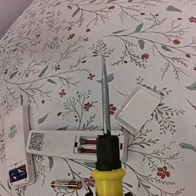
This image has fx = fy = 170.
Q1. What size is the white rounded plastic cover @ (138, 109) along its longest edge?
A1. About 0.057m.

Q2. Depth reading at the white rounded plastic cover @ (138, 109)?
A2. 0.211m.

